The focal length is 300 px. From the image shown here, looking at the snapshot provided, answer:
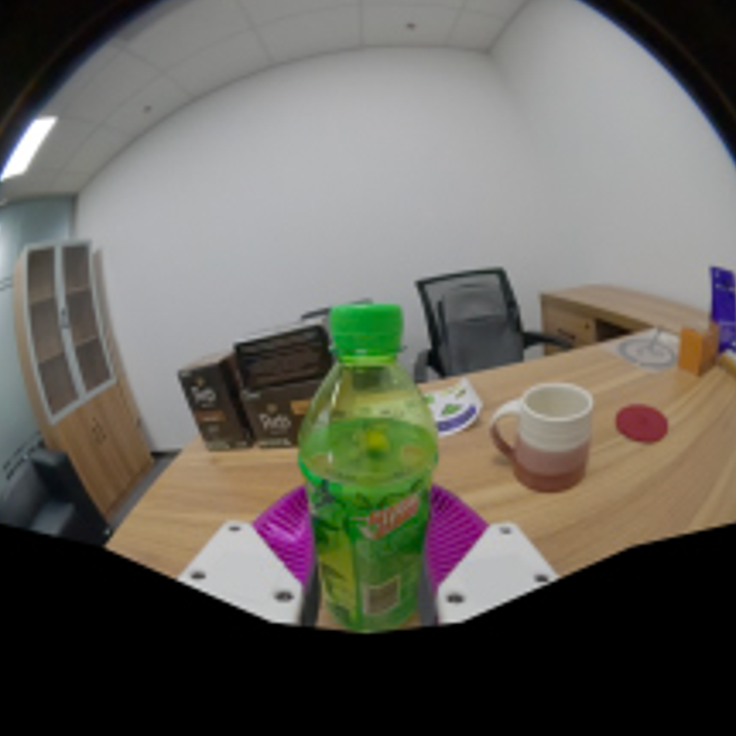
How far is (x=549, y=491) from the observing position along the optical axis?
224mm

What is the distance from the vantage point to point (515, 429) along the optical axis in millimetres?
343

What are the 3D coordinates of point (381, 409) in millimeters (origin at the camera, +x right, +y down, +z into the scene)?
(4, 13, 95)

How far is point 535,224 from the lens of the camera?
4.468 feet

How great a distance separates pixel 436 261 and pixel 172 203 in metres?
1.69

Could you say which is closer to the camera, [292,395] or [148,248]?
[292,395]

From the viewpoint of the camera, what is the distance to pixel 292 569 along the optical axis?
0.237 ft

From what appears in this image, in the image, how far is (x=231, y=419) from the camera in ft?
1.41

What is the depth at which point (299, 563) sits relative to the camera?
77 millimetres

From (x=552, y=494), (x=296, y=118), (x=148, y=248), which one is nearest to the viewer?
(x=552, y=494)

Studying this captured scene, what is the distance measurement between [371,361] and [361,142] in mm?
1684

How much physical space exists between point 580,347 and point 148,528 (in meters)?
1.34

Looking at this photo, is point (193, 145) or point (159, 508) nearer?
point (159, 508)

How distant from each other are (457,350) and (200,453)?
35.23 inches

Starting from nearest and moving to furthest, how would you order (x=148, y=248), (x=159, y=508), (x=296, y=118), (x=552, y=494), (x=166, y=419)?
(x=552, y=494)
(x=159, y=508)
(x=296, y=118)
(x=148, y=248)
(x=166, y=419)

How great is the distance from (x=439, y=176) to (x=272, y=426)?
151.8 cm

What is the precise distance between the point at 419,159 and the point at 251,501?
5.435 ft

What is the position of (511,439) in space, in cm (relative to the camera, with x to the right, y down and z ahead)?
(17.3, 8.7, 32.4)

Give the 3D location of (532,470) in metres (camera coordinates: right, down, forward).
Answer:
(0.150, 0.095, 0.233)

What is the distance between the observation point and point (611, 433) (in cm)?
26.1

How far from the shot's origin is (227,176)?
1333mm

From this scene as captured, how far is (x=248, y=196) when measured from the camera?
4.519 ft

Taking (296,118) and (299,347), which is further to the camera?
(296,118)
